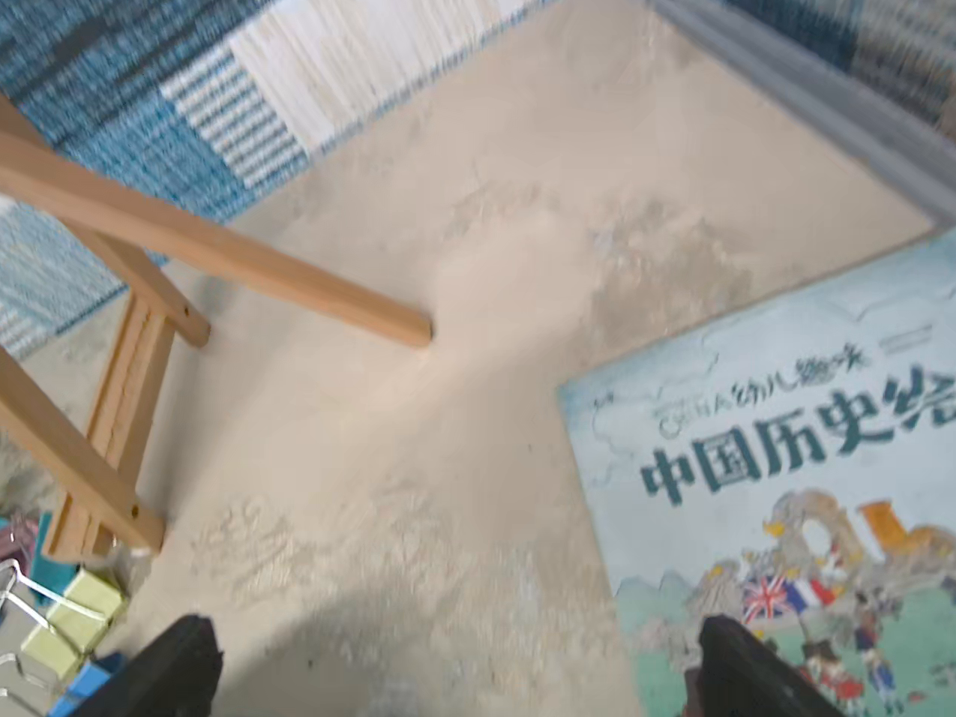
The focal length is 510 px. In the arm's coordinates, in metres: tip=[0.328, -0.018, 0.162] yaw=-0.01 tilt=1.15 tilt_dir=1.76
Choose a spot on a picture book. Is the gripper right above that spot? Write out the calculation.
Picture book: pixel (912, 499)
Where the gripper would land: (600, 716)
Error right in the picture ≈ 0.124 m
Error up in the picture ≈ 0.059 m
Picture right, in the arm's axes = (cos(yaw), sin(yaw)) = (cos(-0.01), sin(-0.01)) = (1.000, -0.010)
Picture up, in the arm's axes = (-sin(yaw), cos(yaw)) = (0.010, 1.000)
Move = error right × picture right + error up × picture up = 0.124 × (1.000, -0.010) + 0.059 × (0.010, 1.000) = (0.125, 0.058) m
New position = tip + move = (0.328, -0.018) + (0.125, 0.058) = (0.453, 0.040) m
Length of the move = √(0.125² + 0.058²) = 0.138 m
Lined up (within 0.02 m)? 0.138 ≥ 0.02, so no
